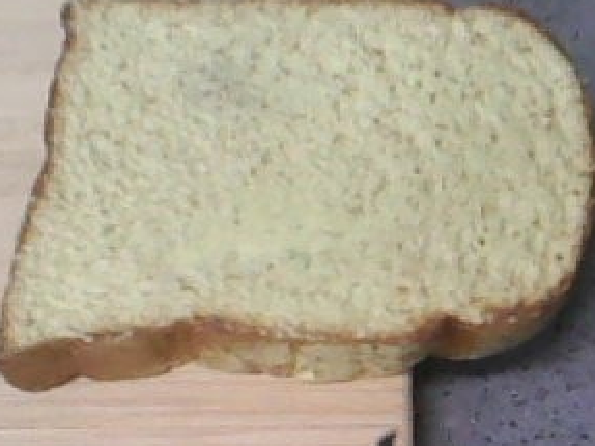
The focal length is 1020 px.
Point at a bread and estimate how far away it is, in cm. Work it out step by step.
Location: (322, 187)
Endpoints: (34, 192), (593, 192)
Size in the image = 593 − 34 = 559 px
Actual size ≈ 13.9 cm
Distance from the camera = focal length × actual size ÷ size in the image = 1020 × 13.9 ÷ 559 = 25.4 cm
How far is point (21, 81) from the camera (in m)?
0.301
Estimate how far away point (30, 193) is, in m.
0.280
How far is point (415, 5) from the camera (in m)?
0.280
